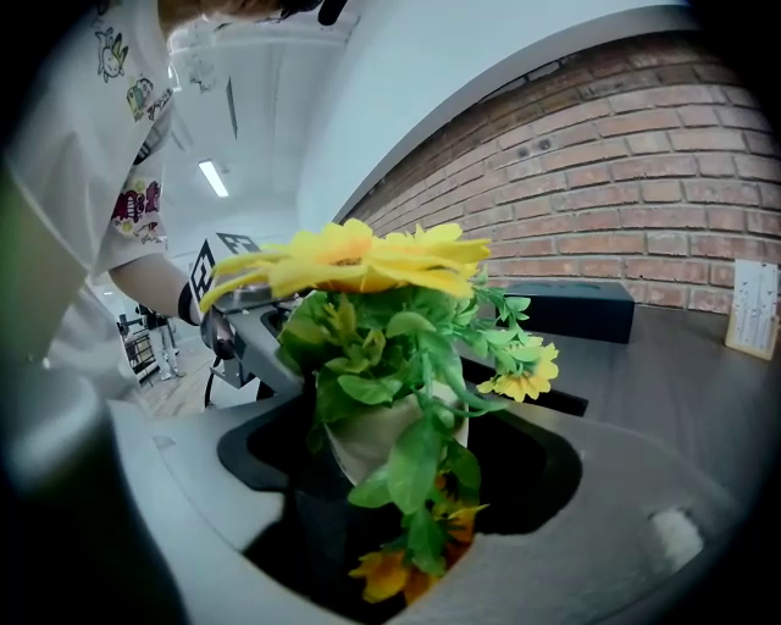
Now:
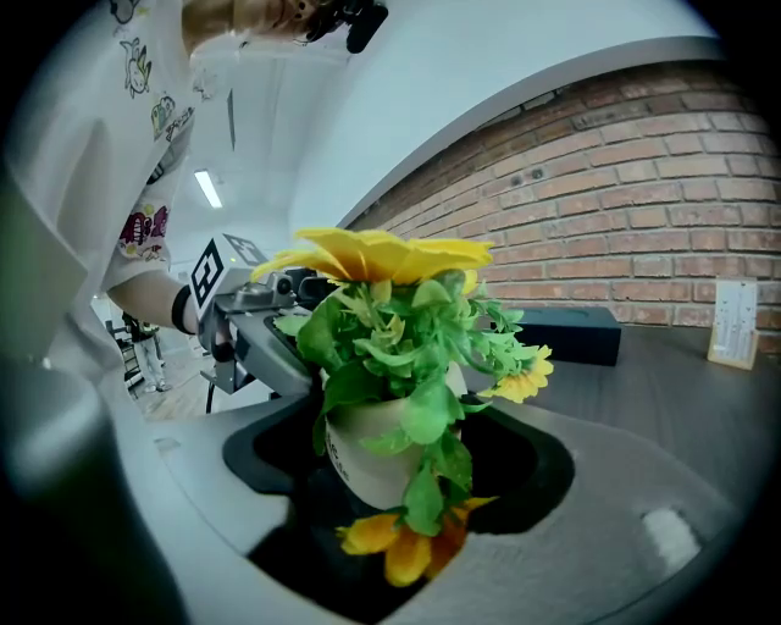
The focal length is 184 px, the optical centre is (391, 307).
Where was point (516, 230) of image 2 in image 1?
[524, 203]
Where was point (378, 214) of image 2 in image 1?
[384, 193]
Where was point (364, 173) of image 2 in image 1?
[367, 152]
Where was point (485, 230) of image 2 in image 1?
[492, 203]
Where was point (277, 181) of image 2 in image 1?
[283, 167]
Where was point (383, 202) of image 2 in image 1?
[389, 179]
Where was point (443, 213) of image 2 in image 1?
[449, 188]
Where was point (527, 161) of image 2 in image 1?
[534, 132]
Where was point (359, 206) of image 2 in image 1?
[363, 187]
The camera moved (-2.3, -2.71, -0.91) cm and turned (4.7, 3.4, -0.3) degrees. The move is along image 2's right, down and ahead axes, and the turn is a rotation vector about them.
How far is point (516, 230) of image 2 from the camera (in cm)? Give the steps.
Same point in image 1: (524, 203)
Lens distortion: too large to triangulate
Depth by eye ≈ 48.3 cm
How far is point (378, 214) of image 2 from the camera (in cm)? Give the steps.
Same point in image 1: (384, 193)
Lens distortion: too large to triangulate
Depth by eye ≈ 106.1 cm
